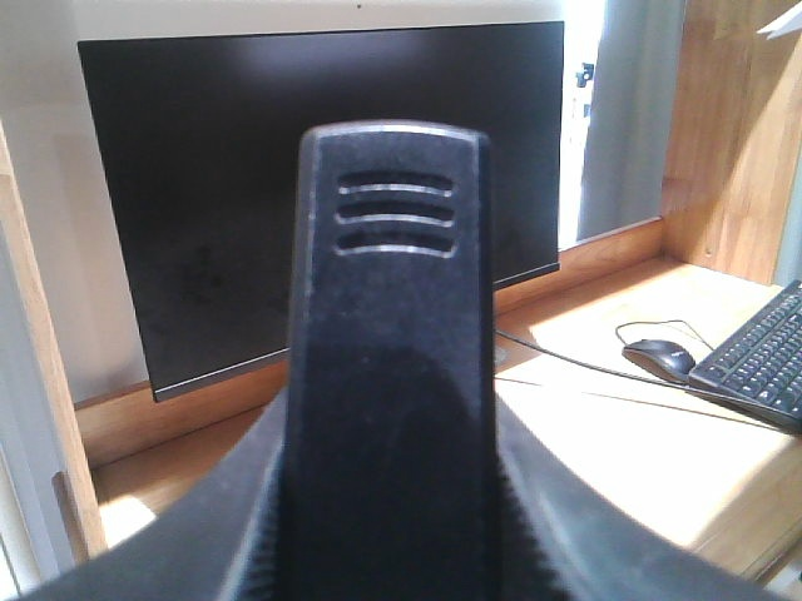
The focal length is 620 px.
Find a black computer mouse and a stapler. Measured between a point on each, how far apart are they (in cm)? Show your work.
Black computer mouse: pixel (657, 358), depth: about 81.0 cm
Stapler: pixel (392, 313), depth: about 10.3 cm
Offset across the image: about 36.6 cm
Depth offset = 81.0 - 10.3 = 70.7 cm
Distance = sqrt(offset across the image^2 + depth offset^2) = sqrt(36.6^2 + 70.7^2) = 79.6 cm
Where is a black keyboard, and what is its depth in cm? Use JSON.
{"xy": [762, 363], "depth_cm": 77.2}
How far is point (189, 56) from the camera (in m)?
0.491
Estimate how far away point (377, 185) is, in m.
0.109
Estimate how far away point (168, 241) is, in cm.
51.5
